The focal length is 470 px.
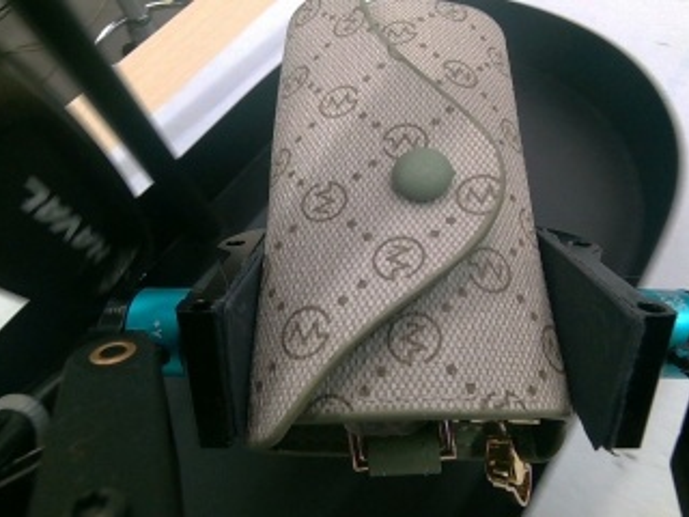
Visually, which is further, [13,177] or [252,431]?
[13,177]

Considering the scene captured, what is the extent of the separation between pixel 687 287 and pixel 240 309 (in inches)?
6.27

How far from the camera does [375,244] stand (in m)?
0.07

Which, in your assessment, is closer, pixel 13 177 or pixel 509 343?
pixel 509 343

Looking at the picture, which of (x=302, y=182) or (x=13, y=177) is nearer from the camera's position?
(x=302, y=182)

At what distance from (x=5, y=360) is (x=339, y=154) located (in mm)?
140

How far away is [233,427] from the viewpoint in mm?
73

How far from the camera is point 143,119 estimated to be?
0.14 metres

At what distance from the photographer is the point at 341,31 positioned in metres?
0.09

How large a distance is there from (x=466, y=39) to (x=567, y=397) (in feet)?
0.24

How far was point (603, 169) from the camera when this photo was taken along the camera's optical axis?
0.18m

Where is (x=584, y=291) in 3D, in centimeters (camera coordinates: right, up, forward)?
(3.9, -0.5, 7.5)

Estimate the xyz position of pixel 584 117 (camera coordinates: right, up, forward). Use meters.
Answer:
(0.101, 0.059, 0.192)

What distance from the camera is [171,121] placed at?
0.756ft

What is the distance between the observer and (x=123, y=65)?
28.1 centimetres

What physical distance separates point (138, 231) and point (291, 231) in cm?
8.1

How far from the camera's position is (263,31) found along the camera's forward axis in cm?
25.3

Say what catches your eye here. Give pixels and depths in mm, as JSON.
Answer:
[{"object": "pouch", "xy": [401, 248], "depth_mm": 71}, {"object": "dark rod", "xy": [89, 74], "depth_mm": 117}]
